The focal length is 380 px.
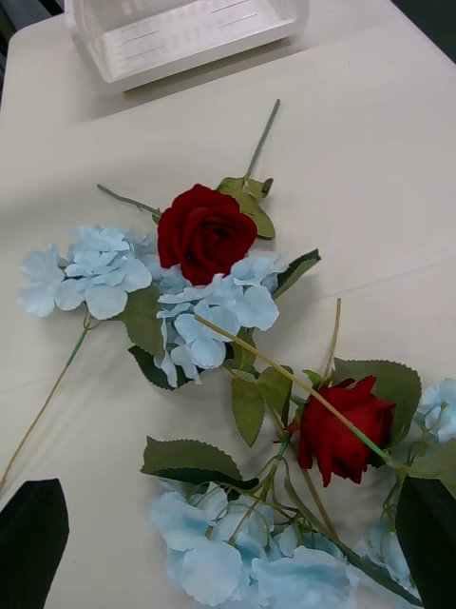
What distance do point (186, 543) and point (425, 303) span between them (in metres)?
0.302

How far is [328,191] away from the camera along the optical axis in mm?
455

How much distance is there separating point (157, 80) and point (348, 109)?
0.314m

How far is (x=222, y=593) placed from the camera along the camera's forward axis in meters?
0.226

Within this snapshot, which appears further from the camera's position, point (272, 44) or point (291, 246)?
point (272, 44)

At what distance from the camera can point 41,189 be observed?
0.560 m

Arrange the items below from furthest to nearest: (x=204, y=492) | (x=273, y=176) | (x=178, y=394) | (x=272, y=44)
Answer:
1. (x=272, y=44)
2. (x=273, y=176)
3. (x=178, y=394)
4. (x=204, y=492)

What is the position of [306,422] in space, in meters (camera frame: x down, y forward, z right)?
(0.088, 0.283, 0.063)

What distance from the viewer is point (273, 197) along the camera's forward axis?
0.467m

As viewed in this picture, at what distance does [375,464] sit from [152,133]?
534 mm

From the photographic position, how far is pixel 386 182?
446 mm

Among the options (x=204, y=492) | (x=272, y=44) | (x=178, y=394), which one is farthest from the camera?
(x=272, y=44)

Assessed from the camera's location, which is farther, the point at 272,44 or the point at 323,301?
the point at 272,44

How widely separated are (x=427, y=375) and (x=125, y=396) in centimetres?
28.9

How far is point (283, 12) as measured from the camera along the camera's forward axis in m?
0.627

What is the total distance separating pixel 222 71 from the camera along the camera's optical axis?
61.7 cm

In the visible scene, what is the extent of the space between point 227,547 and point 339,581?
0.071 m

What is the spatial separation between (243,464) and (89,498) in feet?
0.479

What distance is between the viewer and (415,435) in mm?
303

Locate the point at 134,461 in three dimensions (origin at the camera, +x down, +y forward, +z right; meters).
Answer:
(0.146, 0.349, -0.083)

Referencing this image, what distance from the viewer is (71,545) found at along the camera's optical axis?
32.5cm

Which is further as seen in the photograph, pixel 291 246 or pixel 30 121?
pixel 30 121

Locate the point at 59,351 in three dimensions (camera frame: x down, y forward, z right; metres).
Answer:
(0.052, 0.420, -0.185)
